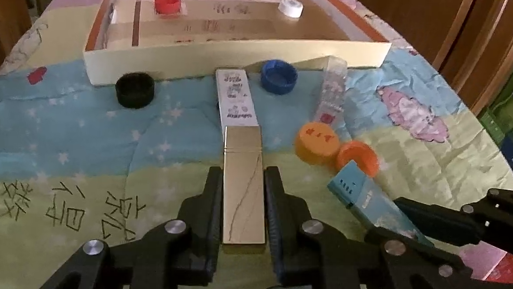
The Euclidean distance from the gold bar at [244, 211] to the red cap at [168, 4] measures 252 mm.
The Euclidean distance from the white tape roll at [291, 8] to the shallow orange-rimmed box at [229, 24] measures 86 mm.
The width of the gold bar is 17 mm.
The depth of the black cap at [134, 89] is 189 mm.
The distance between the lens and the red cap at [168, 4] is 282 mm.
